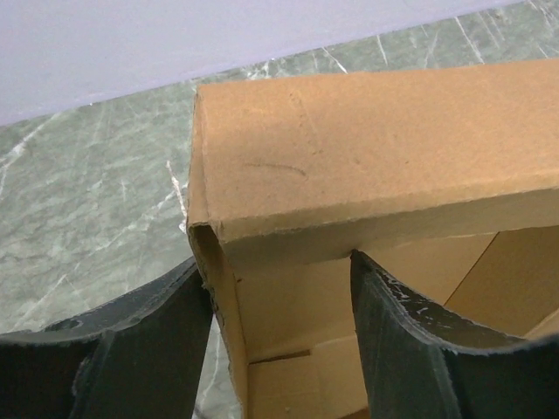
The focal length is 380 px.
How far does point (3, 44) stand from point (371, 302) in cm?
45.5

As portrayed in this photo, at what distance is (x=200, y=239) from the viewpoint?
0.397 ft

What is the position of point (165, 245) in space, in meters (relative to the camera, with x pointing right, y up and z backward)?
(-0.111, -0.036, -0.375)

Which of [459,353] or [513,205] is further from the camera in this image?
[513,205]

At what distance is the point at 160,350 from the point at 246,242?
0.042 m

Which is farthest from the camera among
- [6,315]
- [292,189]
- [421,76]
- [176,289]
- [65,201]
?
[65,201]

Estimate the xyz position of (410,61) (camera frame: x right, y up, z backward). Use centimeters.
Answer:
(18.7, 21.2, -53.0)

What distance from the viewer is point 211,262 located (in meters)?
0.126

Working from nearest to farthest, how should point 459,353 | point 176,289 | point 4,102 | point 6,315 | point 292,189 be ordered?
point 459,353, point 176,289, point 292,189, point 6,315, point 4,102

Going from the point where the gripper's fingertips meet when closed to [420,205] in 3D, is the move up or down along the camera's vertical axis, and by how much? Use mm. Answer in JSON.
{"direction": "up", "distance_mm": 20}

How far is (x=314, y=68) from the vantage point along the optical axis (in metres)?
0.514

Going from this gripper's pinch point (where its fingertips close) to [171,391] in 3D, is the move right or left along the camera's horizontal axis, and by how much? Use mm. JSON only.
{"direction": "left", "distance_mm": 29}

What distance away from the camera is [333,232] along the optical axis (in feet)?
0.409

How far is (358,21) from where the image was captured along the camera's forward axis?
531mm

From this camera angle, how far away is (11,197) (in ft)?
1.301

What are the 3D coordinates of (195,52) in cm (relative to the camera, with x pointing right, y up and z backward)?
(-10.4, 19.4, -47.3)

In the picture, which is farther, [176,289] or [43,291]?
[43,291]

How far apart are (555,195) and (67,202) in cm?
41.3

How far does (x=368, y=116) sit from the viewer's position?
5.62 inches

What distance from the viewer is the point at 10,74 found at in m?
0.412

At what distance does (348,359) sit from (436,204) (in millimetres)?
221

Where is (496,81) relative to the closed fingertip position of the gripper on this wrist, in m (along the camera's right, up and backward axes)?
(0.091, 0.073, -0.007)

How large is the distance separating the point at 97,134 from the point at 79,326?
41.8cm

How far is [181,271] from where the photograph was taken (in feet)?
0.382

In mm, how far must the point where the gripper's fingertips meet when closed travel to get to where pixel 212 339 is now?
216

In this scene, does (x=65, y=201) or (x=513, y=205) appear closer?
(x=513, y=205)

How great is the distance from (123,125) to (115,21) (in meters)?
0.110
